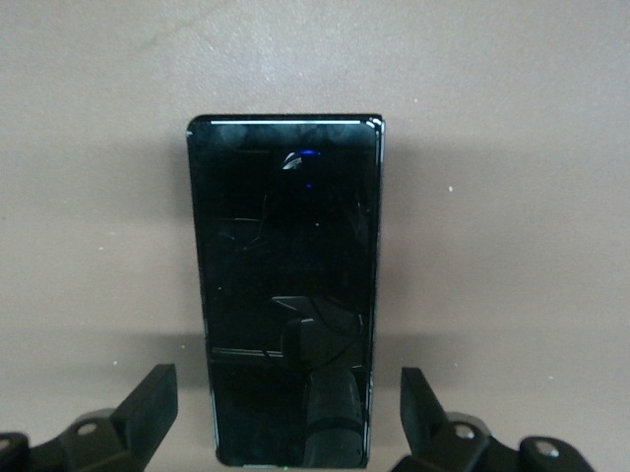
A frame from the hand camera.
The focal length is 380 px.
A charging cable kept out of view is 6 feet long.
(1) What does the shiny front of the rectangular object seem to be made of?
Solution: Glass
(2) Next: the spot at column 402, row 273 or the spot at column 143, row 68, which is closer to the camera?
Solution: The spot at column 143, row 68, it seems.
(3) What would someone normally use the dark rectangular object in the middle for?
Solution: Calls, messages and apps
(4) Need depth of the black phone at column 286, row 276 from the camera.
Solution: Its depth is about 0.152 meters.
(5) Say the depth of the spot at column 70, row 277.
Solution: 0.161 meters from the camera.
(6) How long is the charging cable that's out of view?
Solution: 6 feet
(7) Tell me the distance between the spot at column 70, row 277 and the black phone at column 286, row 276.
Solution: The distance is about 0.094 meters.
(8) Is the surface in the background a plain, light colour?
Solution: Yes, it is
